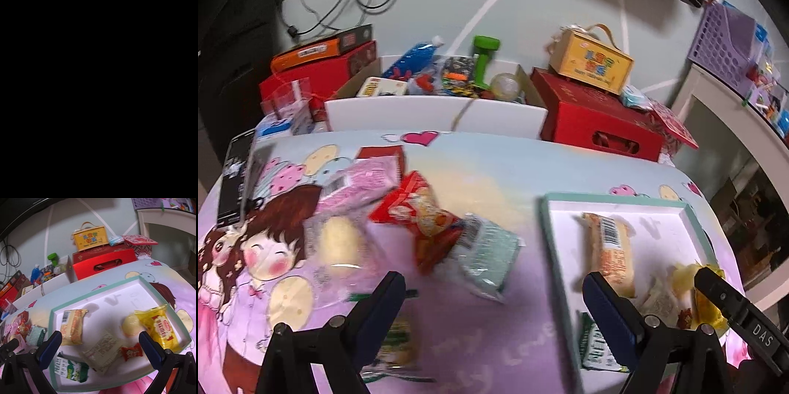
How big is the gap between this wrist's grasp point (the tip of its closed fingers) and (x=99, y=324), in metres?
0.087

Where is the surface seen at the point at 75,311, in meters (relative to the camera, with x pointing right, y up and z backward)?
(-0.054, -0.037, -0.213)

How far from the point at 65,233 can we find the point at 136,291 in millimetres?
592

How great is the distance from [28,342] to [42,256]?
24.09 inches

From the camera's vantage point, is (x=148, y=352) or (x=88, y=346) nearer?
(x=148, y=352)

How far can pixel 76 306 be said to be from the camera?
0.880 feet

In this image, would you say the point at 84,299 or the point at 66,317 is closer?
the point at 66,317

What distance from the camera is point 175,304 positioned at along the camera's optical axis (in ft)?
0.582

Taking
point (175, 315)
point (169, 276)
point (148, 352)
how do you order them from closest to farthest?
1. point (148, 352)
2. point (175, 315)
3. point (169, 276)

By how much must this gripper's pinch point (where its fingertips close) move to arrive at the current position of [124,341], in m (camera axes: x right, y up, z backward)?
(0.050, -0.043, -0.041)

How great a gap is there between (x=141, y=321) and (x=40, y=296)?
0.461 m

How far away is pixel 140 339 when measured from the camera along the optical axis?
9.5 cm

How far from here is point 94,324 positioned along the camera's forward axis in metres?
0.213

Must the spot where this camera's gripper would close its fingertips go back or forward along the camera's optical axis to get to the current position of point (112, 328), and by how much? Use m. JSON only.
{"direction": "forward", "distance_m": 0.068}

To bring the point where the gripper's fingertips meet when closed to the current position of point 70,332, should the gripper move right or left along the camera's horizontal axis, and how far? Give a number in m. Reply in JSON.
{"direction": "left", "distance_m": 0.060}

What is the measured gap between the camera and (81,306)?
0.265 m

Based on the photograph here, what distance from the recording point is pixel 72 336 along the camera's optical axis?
171 mm

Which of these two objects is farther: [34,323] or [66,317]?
[34,323]

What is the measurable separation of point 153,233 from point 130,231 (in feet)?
0.867

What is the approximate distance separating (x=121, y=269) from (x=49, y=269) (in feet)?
1.578

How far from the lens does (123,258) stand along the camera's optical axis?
43.7 centimetres

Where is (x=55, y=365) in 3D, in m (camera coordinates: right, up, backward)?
(-0.091, -0.143, -0.138)

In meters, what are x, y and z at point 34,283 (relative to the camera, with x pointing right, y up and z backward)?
(-0.450, 0.099, -0.545)

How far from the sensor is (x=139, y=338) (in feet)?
0.322

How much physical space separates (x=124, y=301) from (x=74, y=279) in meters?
0.359

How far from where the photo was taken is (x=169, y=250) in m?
0.723

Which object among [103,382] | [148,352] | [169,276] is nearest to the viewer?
[148,352]
